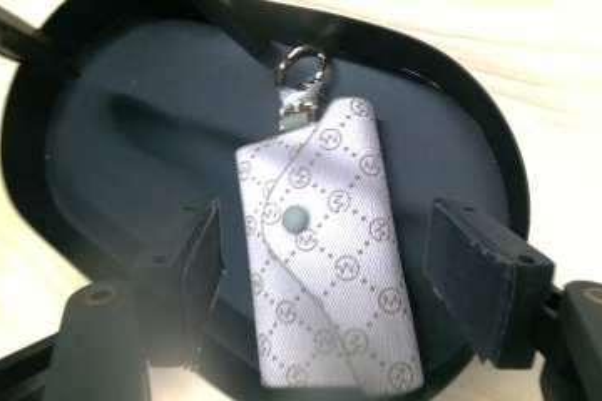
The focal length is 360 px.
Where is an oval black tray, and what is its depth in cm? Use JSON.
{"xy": [490, 132], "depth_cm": 12.8}
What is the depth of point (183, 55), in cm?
21.0
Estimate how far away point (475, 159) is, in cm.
13.8
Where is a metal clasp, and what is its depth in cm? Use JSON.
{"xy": [301, 64], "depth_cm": 17.6}
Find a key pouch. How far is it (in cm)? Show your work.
Position in the image: (323, 251)
Endpoints: (249, 266), (397, 241)
Size in pixels = sqrt((397 - 249)^2 + (266 - 241)^2) = 150 px
Real size: about 5.9 cm
Depth = focal length * real size / size in pixels = 360 * 5.9 / 150 = 14.2 cm
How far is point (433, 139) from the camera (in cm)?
14.5
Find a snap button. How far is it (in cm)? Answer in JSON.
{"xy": [296, 219], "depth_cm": 13.5}
